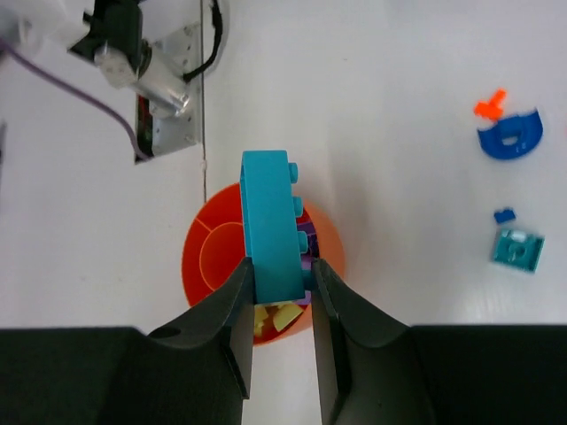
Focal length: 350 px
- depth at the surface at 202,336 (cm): 7.3
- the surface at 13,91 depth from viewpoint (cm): 73.4
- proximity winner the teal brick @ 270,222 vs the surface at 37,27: teal brick @ 270,222
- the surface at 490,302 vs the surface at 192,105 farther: surface at 192,105
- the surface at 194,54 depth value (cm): 51.0
